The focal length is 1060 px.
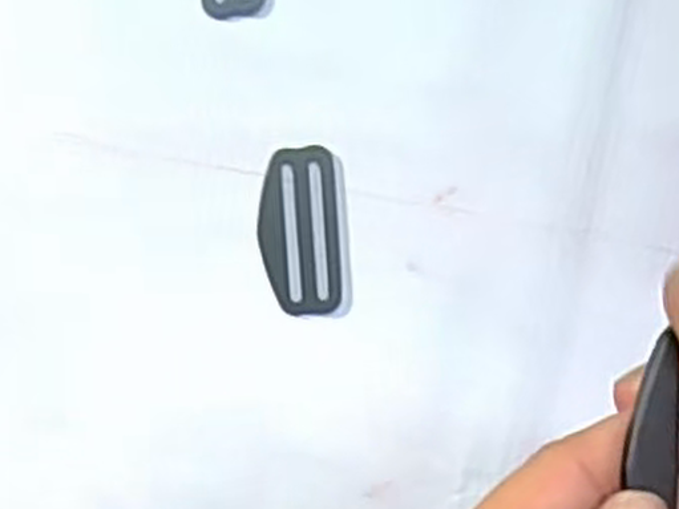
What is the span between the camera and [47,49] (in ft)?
1.318

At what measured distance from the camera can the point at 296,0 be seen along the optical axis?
39.5 centimetres

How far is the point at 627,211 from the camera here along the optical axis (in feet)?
1.254

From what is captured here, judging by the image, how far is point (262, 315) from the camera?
1.278 feet

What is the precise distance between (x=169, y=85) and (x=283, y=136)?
1.84 inches

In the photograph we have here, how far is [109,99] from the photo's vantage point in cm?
40.0

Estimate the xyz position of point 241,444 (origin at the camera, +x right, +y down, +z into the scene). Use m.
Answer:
(-0.036, 0.070, 0.385)

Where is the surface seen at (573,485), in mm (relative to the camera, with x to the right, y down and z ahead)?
(43, 43, 196)

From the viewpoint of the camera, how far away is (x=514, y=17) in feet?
1.275

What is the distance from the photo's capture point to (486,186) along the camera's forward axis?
1.272 ft

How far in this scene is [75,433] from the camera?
0.396 metres

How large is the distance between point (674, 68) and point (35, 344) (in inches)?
9.91

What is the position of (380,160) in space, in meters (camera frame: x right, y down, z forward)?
(0.014, -0.033, 0.391)

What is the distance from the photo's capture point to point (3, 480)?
398mm
